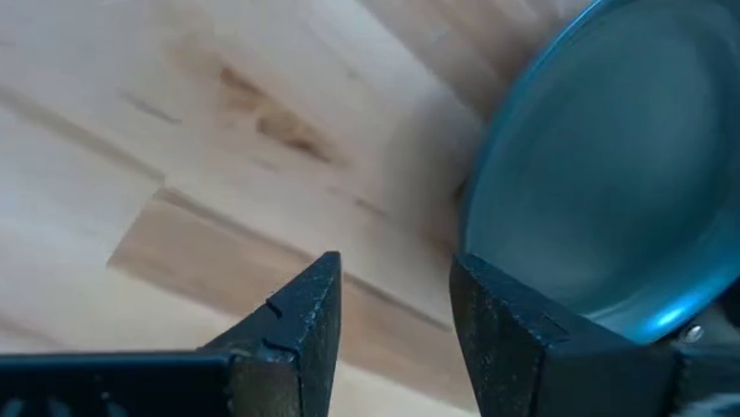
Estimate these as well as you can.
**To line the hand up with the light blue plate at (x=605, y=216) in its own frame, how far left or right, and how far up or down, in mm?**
To center the light blue plate at (x=605, y=216) on the tool axis, the gripper moves 118 mm right and 27 mm down.

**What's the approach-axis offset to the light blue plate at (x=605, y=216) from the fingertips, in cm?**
In the pointing direction, the distance still to close between the jaws and the light blue plate at (x=605, y=216) is 9.9 cm.

